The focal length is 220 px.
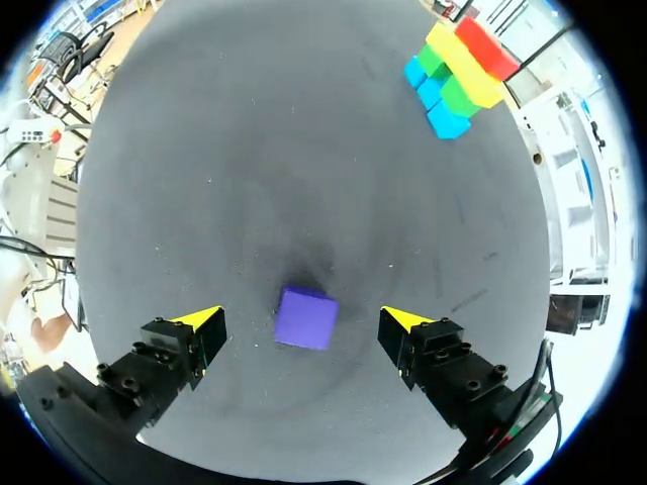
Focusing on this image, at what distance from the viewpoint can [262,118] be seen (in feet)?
0.483

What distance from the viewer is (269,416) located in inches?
4.84

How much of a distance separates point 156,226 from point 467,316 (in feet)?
0.905

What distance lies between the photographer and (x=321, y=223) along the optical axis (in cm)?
14.3

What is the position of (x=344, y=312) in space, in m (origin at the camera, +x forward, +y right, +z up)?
(0.138, 0.023, -0.053)

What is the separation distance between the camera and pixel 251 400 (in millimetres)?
123

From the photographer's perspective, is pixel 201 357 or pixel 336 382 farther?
pixel 336 382

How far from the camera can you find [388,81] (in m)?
0.167

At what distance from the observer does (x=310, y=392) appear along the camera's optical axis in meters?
0.129

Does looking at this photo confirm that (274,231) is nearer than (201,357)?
No

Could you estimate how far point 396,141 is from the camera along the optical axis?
0.517 ft

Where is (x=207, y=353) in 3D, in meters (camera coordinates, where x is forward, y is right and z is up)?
(0.079, -0.047, -0.054)

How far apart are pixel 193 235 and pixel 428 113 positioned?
23.8 centimetres

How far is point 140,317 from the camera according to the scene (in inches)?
4.74

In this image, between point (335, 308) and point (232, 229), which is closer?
point (335, 308)

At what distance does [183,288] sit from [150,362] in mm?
87

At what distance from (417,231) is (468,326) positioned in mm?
113
